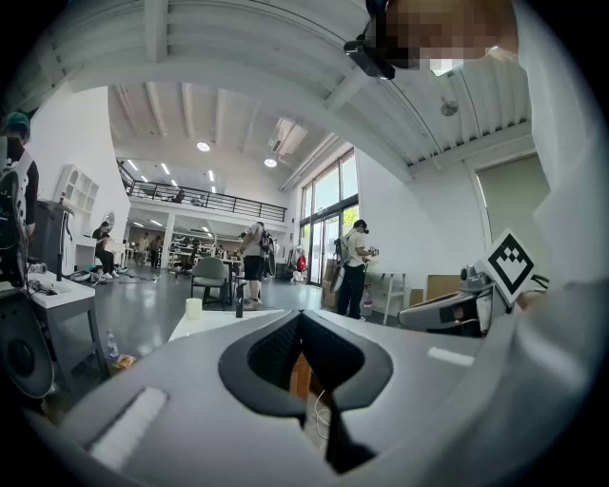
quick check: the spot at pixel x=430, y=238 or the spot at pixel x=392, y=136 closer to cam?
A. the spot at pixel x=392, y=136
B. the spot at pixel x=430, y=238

A

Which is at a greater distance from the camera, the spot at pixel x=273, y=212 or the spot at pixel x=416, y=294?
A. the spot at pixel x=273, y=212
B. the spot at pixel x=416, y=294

A

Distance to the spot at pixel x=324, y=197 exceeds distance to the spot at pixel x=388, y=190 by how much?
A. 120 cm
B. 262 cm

B

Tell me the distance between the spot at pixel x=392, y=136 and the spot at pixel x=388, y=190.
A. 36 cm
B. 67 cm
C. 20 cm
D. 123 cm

D

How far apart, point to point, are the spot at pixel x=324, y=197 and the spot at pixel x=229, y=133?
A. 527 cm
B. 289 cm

A

